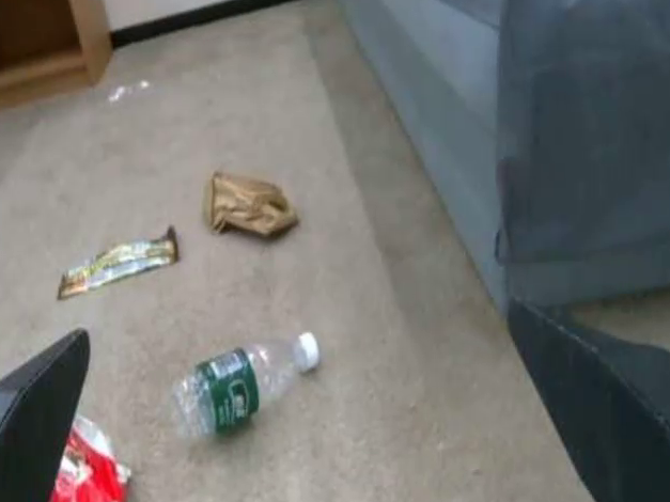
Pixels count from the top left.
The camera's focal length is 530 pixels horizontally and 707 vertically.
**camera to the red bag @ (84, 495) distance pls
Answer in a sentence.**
From the lens, the red bag @ (84, 495) is about 52.4 centimetres away.

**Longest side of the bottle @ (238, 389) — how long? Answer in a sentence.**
In real life, the bottle @ (238, 389) is about 17.9 centimetres long.

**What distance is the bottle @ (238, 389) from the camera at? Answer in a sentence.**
From where the picture was taken, the bottle @ (238, 389) is about 56.6 centimetres away.

